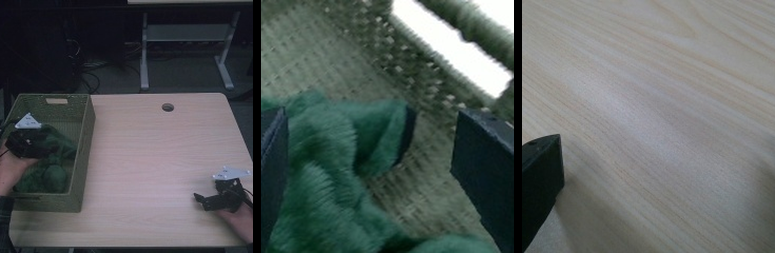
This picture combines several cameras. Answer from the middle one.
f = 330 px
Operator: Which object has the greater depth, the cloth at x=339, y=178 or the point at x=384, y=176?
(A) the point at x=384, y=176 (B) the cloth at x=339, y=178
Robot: A
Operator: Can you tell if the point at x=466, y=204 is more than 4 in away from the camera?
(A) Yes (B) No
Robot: A
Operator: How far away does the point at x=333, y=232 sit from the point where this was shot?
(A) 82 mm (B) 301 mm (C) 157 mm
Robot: C
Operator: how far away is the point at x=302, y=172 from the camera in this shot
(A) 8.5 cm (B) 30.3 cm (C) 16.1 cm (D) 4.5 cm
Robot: C
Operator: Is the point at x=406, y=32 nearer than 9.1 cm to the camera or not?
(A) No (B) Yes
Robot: A
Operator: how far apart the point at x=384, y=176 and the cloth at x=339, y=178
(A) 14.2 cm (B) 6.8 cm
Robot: B
